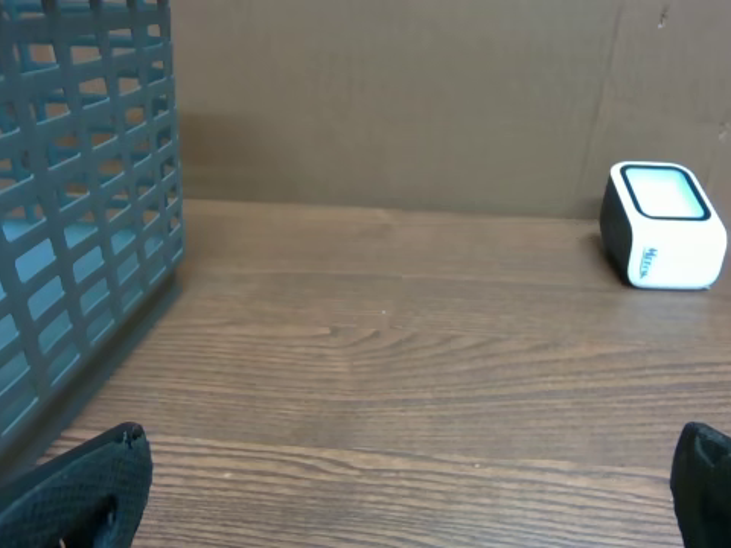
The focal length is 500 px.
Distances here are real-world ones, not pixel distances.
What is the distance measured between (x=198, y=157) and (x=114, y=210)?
33.5cm

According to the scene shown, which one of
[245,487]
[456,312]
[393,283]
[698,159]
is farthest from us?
[698,159]

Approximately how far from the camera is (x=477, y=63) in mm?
539

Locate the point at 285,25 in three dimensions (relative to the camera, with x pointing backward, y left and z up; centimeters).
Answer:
(-55.6, 8.8, 27.6)

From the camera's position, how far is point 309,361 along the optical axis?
375 millimetres

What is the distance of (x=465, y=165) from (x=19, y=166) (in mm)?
458

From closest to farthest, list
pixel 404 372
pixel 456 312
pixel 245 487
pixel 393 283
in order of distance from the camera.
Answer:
1. pixel 245 487
2. pixel 404 372
3. pixel 456 312
4. pixel 393 283

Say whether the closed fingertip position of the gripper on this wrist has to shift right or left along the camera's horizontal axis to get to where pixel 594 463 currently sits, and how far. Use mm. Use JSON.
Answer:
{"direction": "right", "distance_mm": 133}

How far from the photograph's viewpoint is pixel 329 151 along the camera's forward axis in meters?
0.62

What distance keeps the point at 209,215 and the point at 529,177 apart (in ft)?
1.28

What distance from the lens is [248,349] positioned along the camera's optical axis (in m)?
0.39

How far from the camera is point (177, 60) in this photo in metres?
0.59

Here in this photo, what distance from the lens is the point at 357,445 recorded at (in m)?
0.31

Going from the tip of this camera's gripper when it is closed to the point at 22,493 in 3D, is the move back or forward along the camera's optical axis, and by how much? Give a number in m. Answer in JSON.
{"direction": "back", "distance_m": 0.025}

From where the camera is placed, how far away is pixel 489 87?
0.55 meters

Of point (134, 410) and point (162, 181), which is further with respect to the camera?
point (162, 181)

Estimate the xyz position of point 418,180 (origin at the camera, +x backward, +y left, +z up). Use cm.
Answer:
(-61.7, -6.7, 11.7)

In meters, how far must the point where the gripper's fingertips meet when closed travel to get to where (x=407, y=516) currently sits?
0.20

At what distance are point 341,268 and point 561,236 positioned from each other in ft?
0.85

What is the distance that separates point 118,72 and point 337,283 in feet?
0.79

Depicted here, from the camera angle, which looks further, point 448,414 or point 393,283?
point 393,283

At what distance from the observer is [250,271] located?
19.42 inches

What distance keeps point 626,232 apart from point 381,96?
30.9cm

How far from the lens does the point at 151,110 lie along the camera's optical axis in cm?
35.3

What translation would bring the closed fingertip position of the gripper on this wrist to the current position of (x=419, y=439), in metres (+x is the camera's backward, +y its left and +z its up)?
(-0.214, -0.028, -0.070)

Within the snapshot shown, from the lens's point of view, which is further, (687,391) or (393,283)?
(393,283)

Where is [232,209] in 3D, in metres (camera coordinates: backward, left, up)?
(-0.626, 0.163, 0.080)
